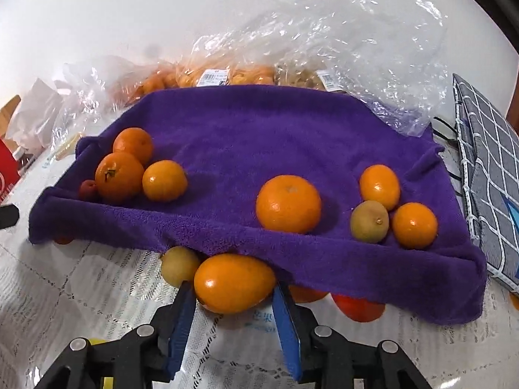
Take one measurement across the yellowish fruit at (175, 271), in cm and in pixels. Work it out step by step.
Real size ≈ 2.3 cm
Opposite edges: (169, 285), (186, 248)
Apparent size = √((186 − 169)² + (285 − 248)²) = 41 px
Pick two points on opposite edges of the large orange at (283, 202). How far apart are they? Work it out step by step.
Real size ≈ 4.0 cm
Opposite edges: (256, 200), (321, 207)
Apparent size = √((321 − 256)² + (207 − 200)²) = 65 px
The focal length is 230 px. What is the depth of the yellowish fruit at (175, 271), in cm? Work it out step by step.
Distance = focal length × real size ÷ apparent size = 230 × 2.3 ÷ 41 = 12.9 cm
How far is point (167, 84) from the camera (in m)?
0.351
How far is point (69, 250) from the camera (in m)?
0.164
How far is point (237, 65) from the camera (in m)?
0.287
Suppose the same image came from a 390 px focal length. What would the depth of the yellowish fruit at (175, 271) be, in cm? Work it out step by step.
Distance = focal length × real size ÷ apparent size = 390 × 2.3 ÷ 41 = 21.9 cm
